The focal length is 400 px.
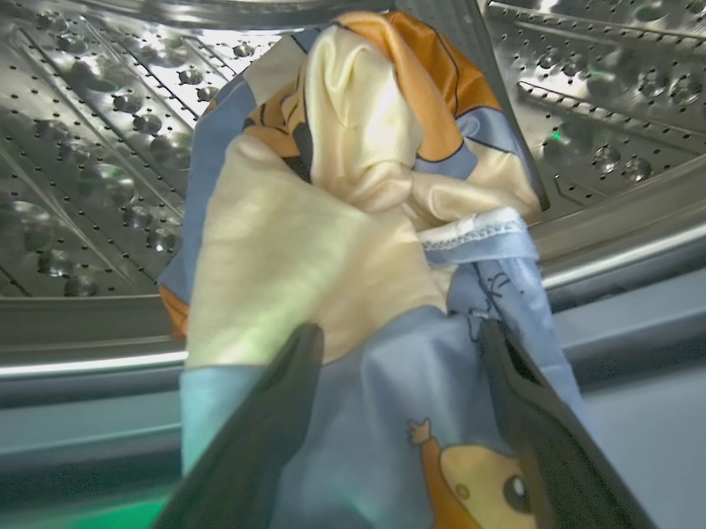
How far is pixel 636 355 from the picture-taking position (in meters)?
0.097

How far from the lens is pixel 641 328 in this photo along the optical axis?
9.6cm

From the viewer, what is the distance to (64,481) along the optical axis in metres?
0.111

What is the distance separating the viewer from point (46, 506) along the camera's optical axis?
0.106 m

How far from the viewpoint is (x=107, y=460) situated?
11.7 centimetres

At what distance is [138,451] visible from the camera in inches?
4.74

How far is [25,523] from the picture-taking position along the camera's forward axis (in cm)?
10.2

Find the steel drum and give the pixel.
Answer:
(41,166)

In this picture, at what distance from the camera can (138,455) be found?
0.120m

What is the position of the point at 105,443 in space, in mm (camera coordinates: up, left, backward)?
(-49, 67, -118)

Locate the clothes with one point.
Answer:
(349, 224)
